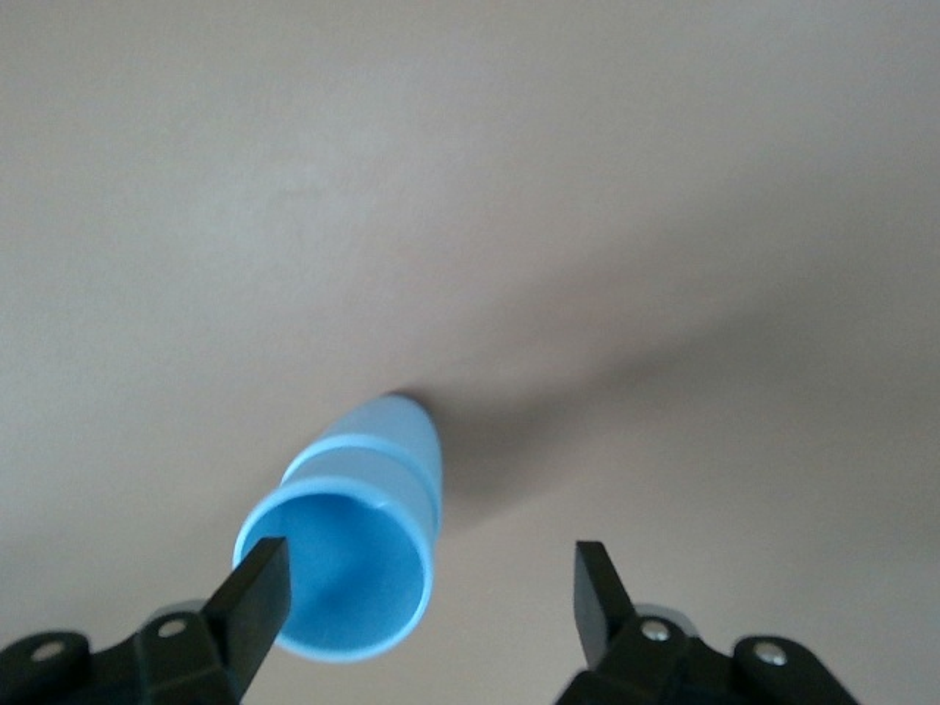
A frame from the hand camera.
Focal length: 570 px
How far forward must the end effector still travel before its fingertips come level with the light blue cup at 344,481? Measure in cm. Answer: 5
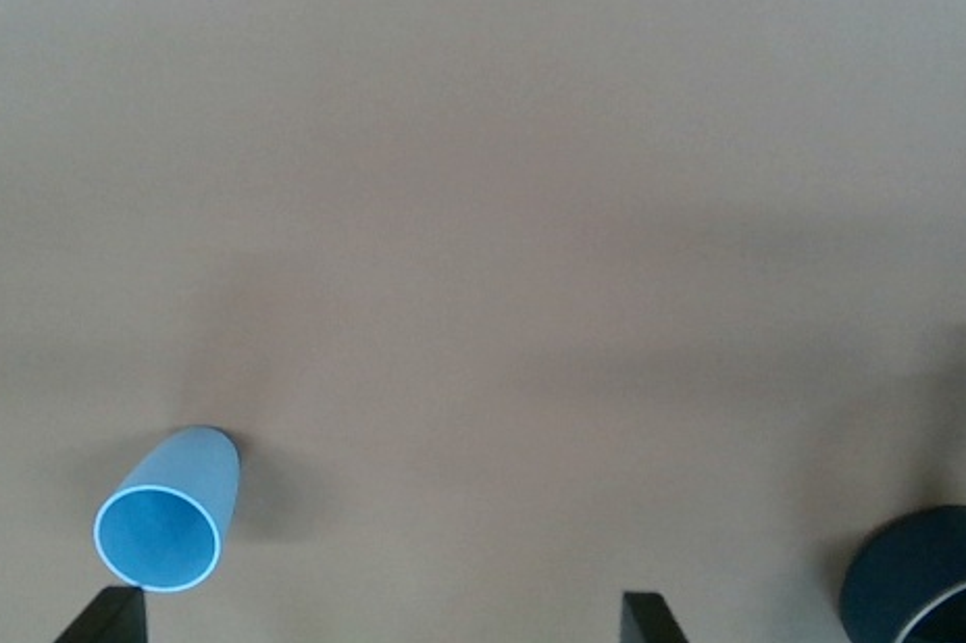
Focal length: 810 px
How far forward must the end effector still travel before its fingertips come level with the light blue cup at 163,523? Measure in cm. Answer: 38
